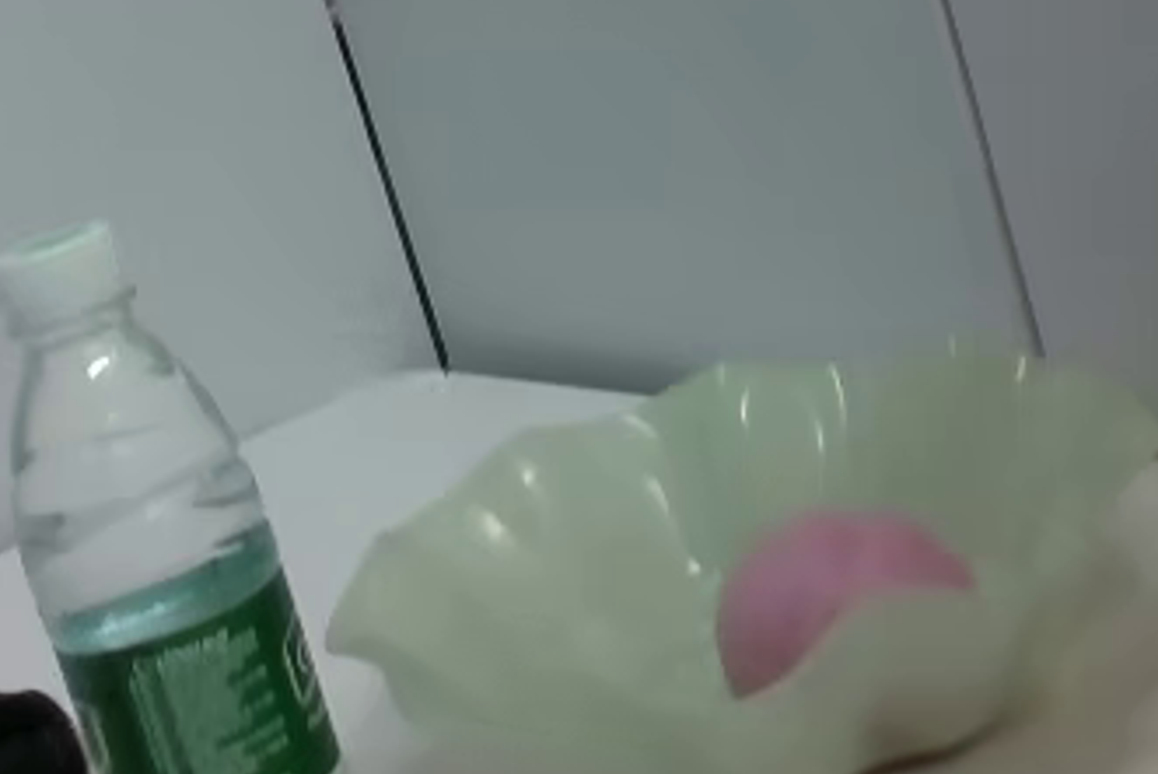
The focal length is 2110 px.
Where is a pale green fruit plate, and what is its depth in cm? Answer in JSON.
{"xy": [530, 618], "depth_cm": 60.4}
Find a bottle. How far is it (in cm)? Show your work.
Position in the image: (148, 548)
Edges: (46, 625), (273, 553)
Size in the image = √((273 - 46)² + (625 - 553)²) = 238 px
True size ≈ 5.7 cm
Distance = focal length × true size / size in the image = 2110 × 5.7 / 238 = 50.5 cm
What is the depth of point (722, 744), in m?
0.466
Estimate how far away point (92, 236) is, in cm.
51.3
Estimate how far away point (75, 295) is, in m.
0.508
